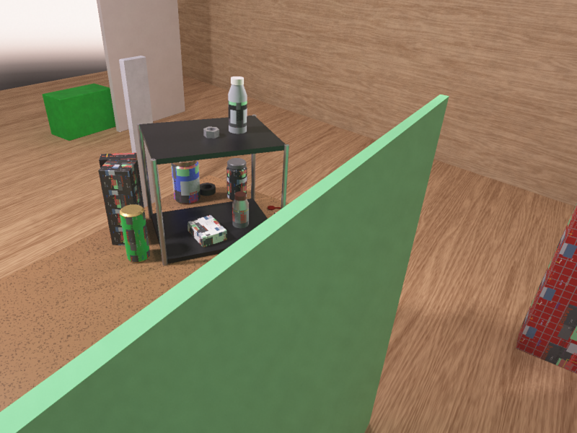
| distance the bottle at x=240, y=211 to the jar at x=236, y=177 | 16.9 cm |
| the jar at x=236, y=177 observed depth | 126.5 cm |
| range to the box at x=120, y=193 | 100.8 cm |
